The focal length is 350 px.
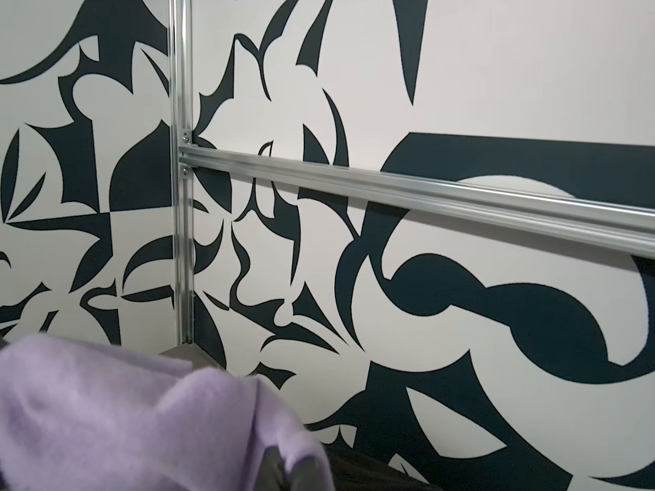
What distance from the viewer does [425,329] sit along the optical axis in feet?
1.43

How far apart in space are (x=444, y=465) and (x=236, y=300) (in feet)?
1.44

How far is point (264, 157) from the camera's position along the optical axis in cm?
54.2

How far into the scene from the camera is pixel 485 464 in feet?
1.33

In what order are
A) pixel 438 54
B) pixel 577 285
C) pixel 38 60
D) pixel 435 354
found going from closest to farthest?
pixel 577 285
pixel 438 54
pixel 435 354
pixel 38 60

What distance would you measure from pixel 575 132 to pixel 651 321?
153 mm

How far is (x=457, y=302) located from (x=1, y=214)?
2.250 ft

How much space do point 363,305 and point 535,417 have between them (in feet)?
0.72

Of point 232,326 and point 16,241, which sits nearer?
point 16,241

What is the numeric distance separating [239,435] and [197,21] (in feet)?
2.40

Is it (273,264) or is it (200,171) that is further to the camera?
(200,171)

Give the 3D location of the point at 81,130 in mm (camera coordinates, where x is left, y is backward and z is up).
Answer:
(432, -575, 189)

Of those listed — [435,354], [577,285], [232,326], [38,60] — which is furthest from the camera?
[232,326]

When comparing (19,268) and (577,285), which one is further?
(19,268)

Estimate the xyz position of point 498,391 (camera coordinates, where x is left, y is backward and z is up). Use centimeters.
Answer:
(-17.8, -38.7, -14.7)

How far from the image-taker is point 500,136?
1.164ft

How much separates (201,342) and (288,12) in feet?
2.10

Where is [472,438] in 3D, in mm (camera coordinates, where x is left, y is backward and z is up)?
(-162, -411, -209)

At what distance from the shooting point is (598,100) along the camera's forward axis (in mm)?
308

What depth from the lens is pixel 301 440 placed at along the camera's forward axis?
0.287 feet

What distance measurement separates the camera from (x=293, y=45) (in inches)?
19.82

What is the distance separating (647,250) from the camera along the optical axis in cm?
28.0

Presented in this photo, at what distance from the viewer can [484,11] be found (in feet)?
1.15
